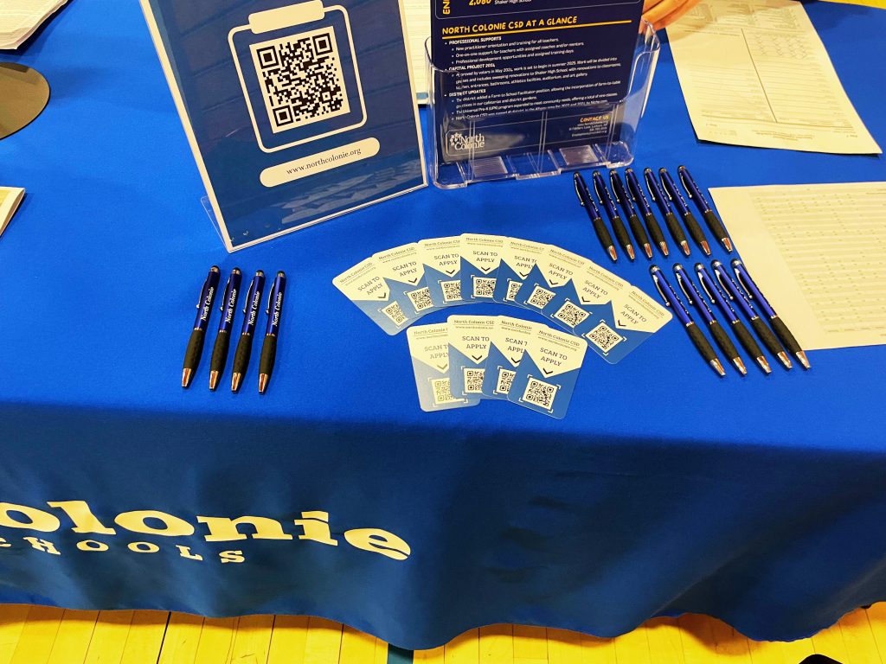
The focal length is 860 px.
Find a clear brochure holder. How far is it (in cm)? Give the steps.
Pixel: (530, 130)
Endpoints: (428, 152), (644, 110)
Size in pixels = sqrt((644 - 428)**2 + (152 - 110)**2) = 220 px
Physical size ~ 25.6 cm
Distance = focal length * physical size / size in pixels = 860 * 25.6 / 220 = 100.1 cm
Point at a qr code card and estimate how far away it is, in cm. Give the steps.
Pixel: (548, 372)
Endpoints: (533, 410), (562, 332)
Size in pixels = sqrt((562 - 533)**2 + (410 - 332)**2) = 83 px
Physical size ~ 8.0 cm
Distance = focal length * physical size / size in pixels = 860 * 8.0 / 83 = 82.9 cm
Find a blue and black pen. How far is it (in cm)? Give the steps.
Pixel: (271, 331)
Endpoints: (261, 393), (281, 271)
Size in pixels = sqrt((281 - 261)**2 + (393 - 271)**2) = 124 px
Physical size ~ 12.1 cm
Distance = focal length * physical size / size in pixels = 860 * 12.1 / 124 = 83.9 cm
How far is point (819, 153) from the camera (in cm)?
103.7
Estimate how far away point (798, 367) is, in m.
0.834
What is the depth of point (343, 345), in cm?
85.2
